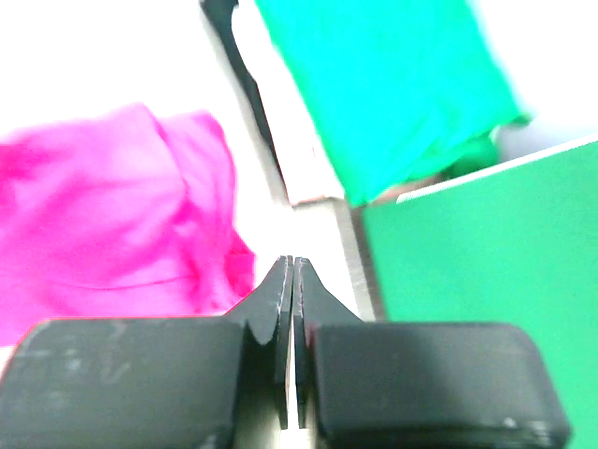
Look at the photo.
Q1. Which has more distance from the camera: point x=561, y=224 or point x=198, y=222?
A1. The more distant is point x=198, y=222.

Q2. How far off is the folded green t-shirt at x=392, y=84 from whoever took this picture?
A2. It's 11.2 in away.

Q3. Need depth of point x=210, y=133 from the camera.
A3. 12.9 in from the camera.

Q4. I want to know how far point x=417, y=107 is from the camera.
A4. Roughly 11.1 in.

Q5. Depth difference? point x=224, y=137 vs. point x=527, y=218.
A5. Point x=224, y=137 is farther by 4.0 in.

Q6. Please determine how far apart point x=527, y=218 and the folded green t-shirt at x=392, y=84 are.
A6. 5.5 in or so.

